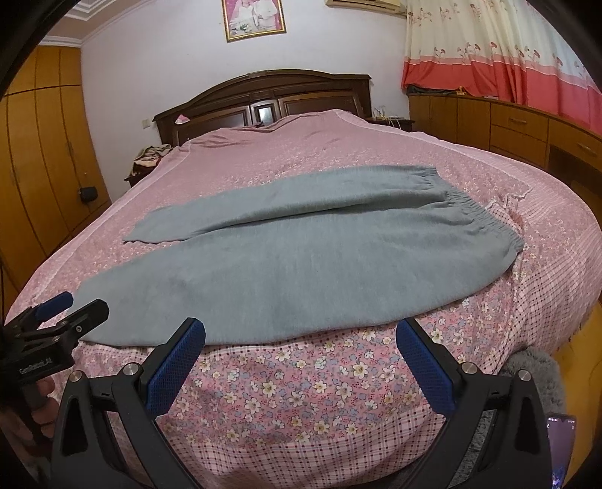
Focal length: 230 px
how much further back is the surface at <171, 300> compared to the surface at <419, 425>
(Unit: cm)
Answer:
around 11.7cm
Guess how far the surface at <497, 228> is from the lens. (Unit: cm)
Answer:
around 22.3cm
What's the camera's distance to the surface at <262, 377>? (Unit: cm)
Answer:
around 15.5cm
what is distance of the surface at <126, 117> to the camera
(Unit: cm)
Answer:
around 137.2cm
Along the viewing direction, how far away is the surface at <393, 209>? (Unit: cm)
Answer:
around 31.0cm
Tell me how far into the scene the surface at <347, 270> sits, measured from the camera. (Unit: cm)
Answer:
around 22.5cm
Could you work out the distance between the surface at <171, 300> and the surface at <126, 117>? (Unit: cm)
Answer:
around 223.4cm
